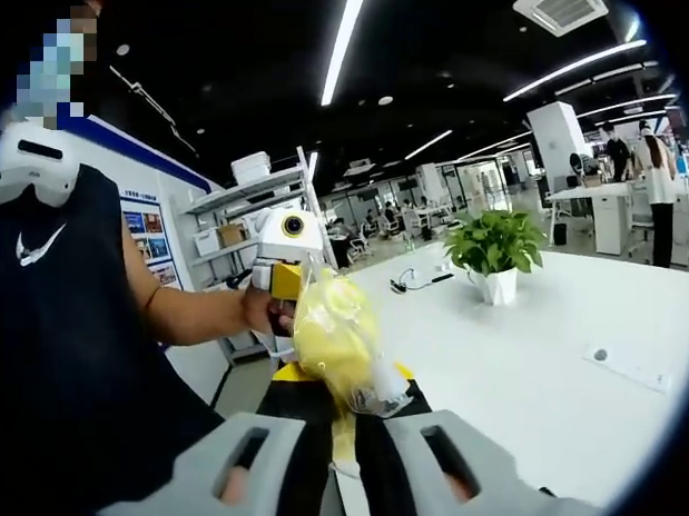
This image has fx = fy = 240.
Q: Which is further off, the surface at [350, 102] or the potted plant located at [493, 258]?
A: the surface at [350, 102]
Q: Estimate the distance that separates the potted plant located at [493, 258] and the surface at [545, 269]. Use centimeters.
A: 46.3 centimeters
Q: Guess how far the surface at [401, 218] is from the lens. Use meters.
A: 5.541 meters
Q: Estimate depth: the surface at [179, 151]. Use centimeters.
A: 223.6 centimeters
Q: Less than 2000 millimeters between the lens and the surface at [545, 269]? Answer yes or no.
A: yes
